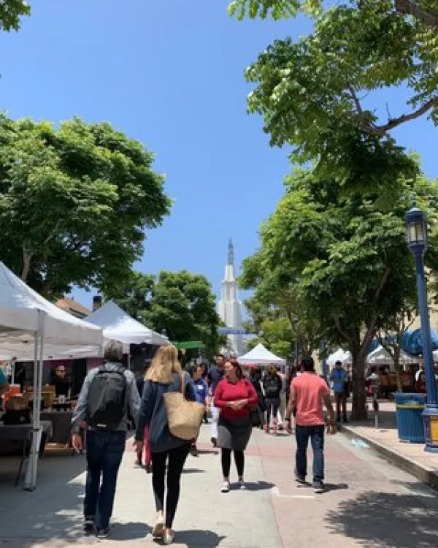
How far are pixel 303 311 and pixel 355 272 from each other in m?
4.97

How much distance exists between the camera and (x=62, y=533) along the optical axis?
18.5ft

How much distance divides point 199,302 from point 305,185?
41304mm

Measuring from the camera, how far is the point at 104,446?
549 cm

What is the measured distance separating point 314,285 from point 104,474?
1182 cm

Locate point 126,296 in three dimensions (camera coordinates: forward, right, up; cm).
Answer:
(5731, -929, -224)

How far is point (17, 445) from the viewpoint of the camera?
958 centimetres

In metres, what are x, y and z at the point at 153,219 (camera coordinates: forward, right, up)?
(22.81, -2.62, 2.18)

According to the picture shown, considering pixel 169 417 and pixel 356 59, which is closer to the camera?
pixel 169 417

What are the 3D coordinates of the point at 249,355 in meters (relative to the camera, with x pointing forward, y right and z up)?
(31.86, 1.69, -4.55)

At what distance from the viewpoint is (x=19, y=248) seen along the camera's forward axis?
19453 millimetres

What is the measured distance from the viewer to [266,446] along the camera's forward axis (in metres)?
13.0

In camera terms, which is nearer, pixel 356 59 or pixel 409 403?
pixel 356 59

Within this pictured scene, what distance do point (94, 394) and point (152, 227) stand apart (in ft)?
58.7

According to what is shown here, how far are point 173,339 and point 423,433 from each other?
45715 millimetres

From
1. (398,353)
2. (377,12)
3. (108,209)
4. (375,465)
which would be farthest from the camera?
(398,353)

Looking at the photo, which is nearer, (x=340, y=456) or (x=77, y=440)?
(x=77, y=440)

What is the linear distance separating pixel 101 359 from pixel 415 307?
10.9m

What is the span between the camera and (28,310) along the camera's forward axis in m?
7.60

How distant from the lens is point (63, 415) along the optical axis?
10984 millimetres

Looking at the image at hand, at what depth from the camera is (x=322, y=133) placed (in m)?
7.52

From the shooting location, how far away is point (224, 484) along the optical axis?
768 centimetres

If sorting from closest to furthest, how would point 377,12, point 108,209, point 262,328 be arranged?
point 377,12 < point 108,209 < point 262,328
